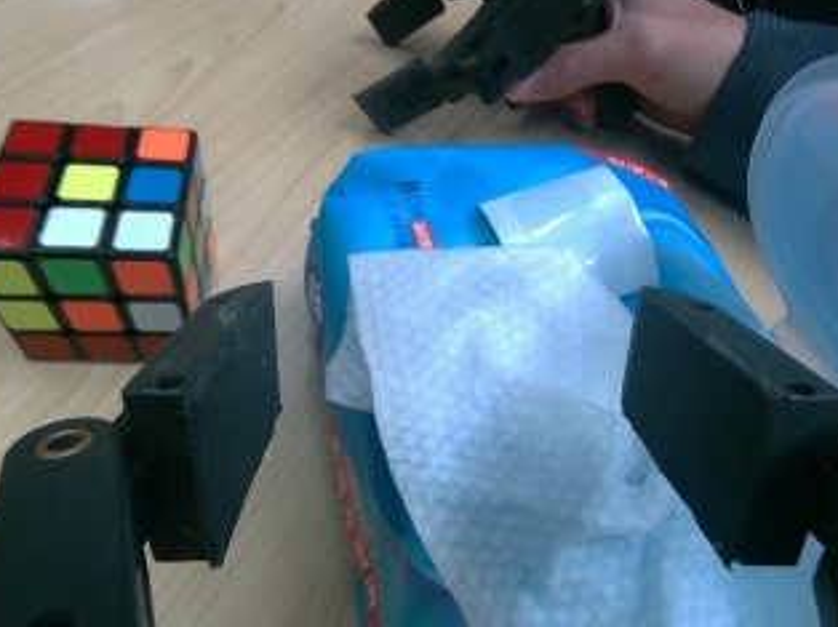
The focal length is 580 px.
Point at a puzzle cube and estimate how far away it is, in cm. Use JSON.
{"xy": [84, 246], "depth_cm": 15.5}
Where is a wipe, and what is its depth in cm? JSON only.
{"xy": [481, 353], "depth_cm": 12.5}
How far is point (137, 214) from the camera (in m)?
0.164
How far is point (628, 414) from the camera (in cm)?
9.8
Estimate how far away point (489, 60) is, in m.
0.240
